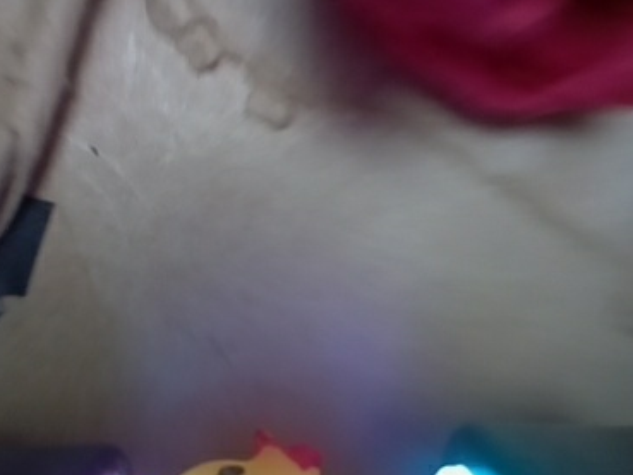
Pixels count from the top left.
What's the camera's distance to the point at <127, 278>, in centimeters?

7.1

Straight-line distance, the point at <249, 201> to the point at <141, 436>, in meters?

0.034

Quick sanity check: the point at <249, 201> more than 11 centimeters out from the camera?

no

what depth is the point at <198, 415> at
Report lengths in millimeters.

73

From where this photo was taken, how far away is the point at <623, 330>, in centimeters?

7.6

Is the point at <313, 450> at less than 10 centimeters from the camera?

yes

